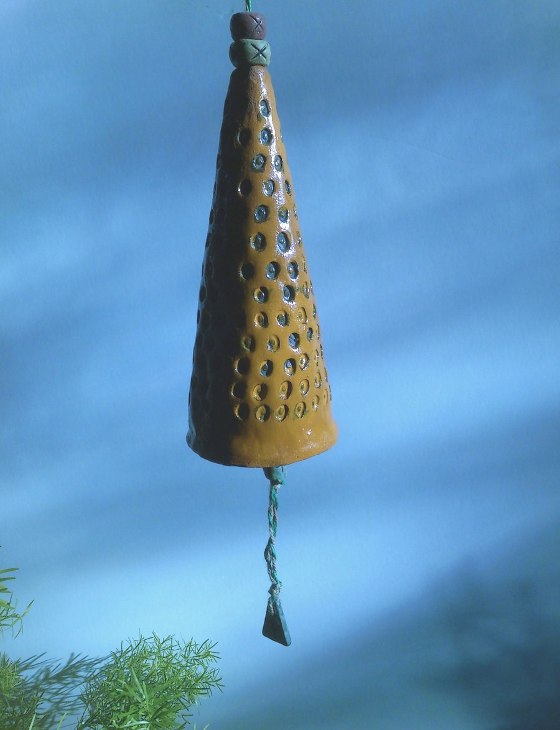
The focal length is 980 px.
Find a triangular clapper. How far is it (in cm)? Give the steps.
Pixel: (276, 623)
Edges: (270, 598), (280, 643)
Span in the image = sqrt((280 - 270)^2 + (643 - 598)^2) = 46 px
Physical span ≈ 2.6 cm
Distance = focal length * physical span / span in the image = 980 * 2.6 / 46 = 55.4 cm
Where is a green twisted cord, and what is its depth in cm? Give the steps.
Pixel: (273, 525)
Edges: (272, 598), (274, 466)
Span in the image = sqrt((274 - 272)^2 + (598 - 466)^2) = 132 px
Physical span ≈ 7.2 cm
Distance = focal length * physical span / span in the image = 980 * 7.2 / 132 = 53.5 cm
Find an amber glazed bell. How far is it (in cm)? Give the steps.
Pixel: (256, 290)
Edges: (245, 13), (264, 466)
Span in the image = sqrt((264 - 245)^2 + (466 - 13)^2) = 453 px
Physical span ≈ 22.3 cm
Distance = focal length * physical span / span in the image = 980 * 22.3 / 453 = 48.2 cm
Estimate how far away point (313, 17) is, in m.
0.625
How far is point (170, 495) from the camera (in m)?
0.690
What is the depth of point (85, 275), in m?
0.645
